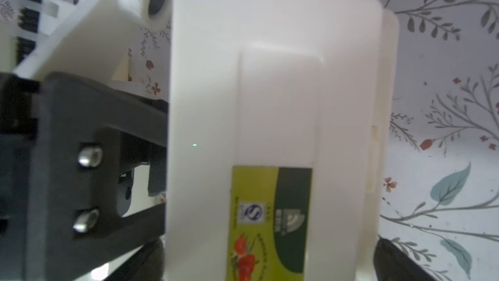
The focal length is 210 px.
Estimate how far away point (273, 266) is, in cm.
7.9
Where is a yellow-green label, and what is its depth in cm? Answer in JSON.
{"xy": [271, 192], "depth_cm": 7.6}
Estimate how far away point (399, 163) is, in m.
0.161
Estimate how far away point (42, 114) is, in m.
0.066
